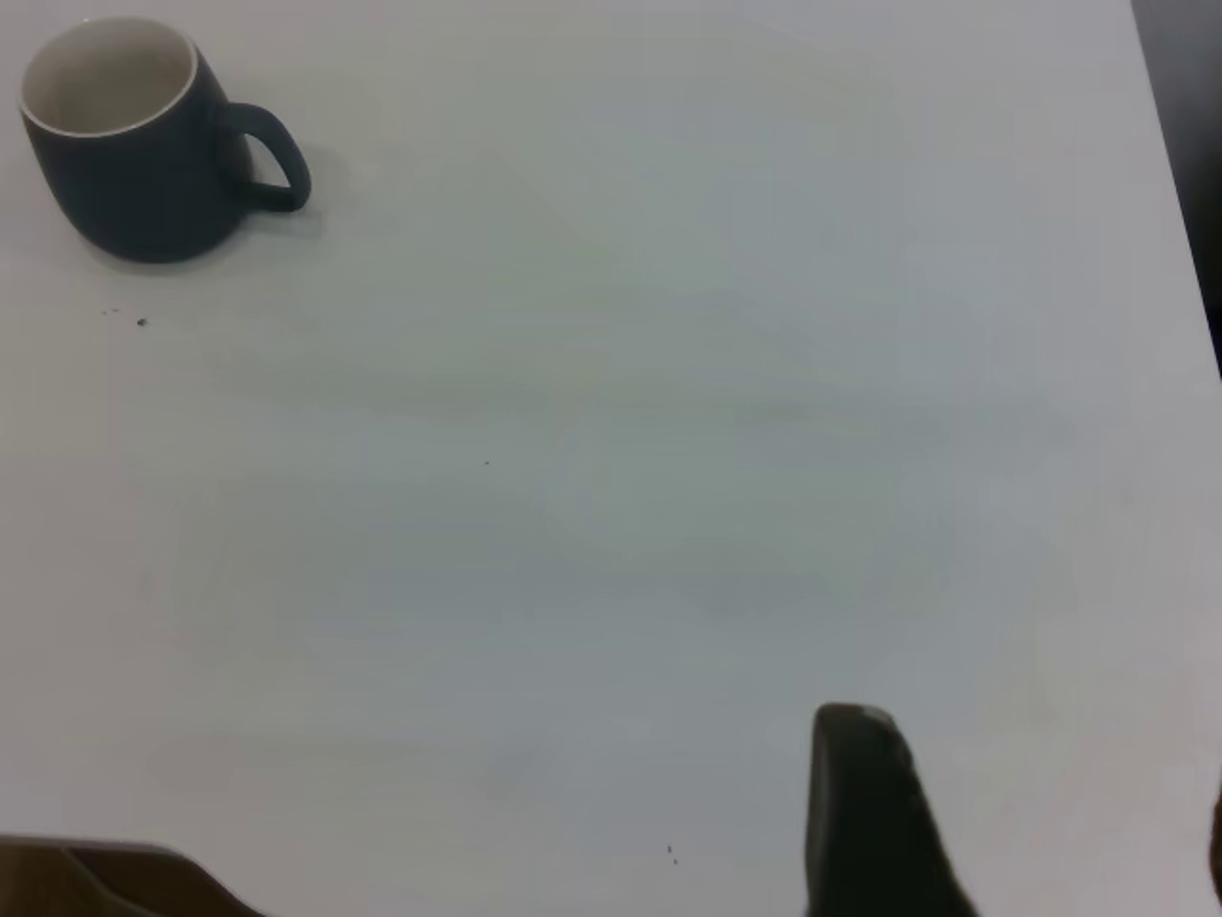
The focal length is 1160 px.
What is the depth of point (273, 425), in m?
0.544
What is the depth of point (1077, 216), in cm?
59.7
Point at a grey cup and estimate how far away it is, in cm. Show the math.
Position in the image: (136, 136)
Endpoints: (49, 183), (226, 98)
Size in pixels = √((226 − 49)² + (183 − 98)²) = 196 px
True size ≈ 9.3 cm
Depth = focal length × true size / size in pixels = 1160 × 9.3 / 196 = 55.0 cm
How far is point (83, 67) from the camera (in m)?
0.542
